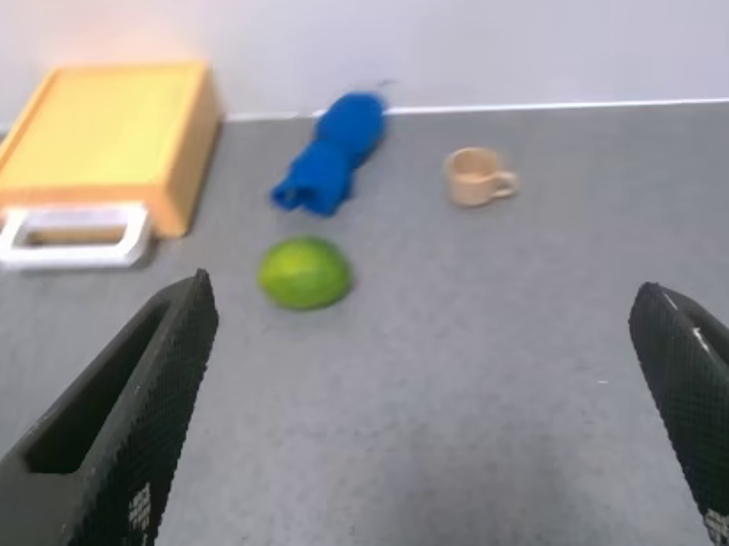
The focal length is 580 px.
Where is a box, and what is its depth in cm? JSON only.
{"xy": [109, 140], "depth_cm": 60.0}
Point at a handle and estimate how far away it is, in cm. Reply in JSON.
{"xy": [18, 256], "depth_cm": 55.9}
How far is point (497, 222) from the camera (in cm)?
59.8
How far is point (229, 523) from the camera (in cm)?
43.8
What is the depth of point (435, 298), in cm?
54.7
